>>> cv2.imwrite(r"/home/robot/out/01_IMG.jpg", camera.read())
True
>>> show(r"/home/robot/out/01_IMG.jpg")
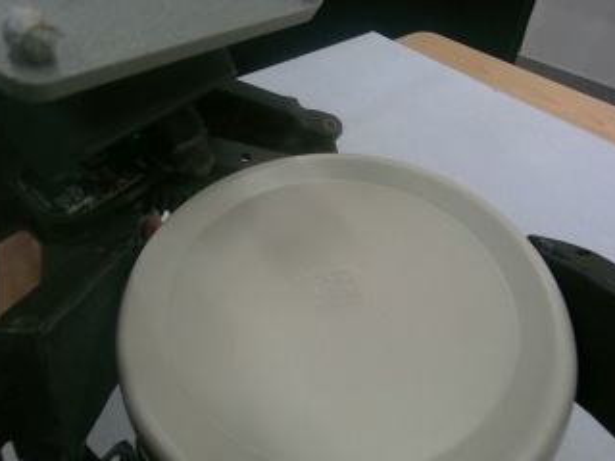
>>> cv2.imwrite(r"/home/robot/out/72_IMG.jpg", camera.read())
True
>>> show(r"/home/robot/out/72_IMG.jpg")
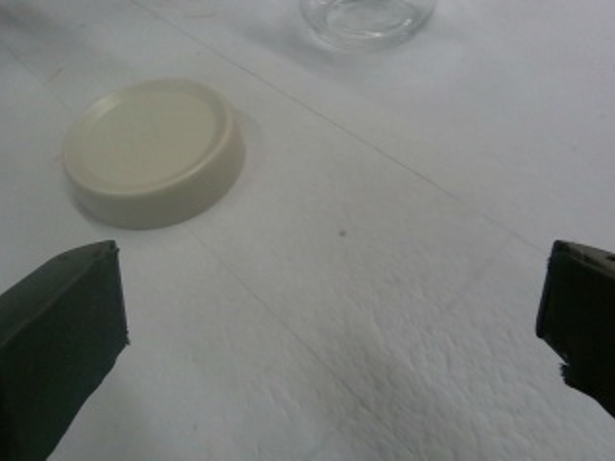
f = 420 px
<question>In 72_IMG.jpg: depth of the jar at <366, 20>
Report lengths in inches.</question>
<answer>10.7 inches</answer>
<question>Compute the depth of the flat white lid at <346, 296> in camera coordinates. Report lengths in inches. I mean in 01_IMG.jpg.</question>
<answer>2.9 inches</answer>
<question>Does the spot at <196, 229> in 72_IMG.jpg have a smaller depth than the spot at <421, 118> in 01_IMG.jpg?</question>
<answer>yes</answer>
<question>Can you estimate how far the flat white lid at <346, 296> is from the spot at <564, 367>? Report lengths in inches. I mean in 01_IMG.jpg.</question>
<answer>1.4 inches</answer>
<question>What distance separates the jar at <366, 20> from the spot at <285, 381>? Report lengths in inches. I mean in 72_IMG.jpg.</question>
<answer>9.1 inches</answer>
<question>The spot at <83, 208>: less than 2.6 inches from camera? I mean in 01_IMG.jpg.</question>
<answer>no</answer>
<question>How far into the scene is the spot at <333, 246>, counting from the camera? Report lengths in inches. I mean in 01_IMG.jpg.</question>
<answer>3.2 inches</answer>
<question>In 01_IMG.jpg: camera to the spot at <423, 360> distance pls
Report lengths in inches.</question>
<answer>2.7 inches</answer>
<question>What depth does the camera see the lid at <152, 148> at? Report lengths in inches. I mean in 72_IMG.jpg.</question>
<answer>7.3 inches</answer>
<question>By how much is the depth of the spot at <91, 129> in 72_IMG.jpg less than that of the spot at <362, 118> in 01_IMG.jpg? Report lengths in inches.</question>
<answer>8.7 inches</answer>
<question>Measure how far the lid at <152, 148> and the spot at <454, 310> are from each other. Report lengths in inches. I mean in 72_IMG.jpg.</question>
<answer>5.7 inches</answer>
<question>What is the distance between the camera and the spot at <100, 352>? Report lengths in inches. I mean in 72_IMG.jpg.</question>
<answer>2.9 inches</answer>
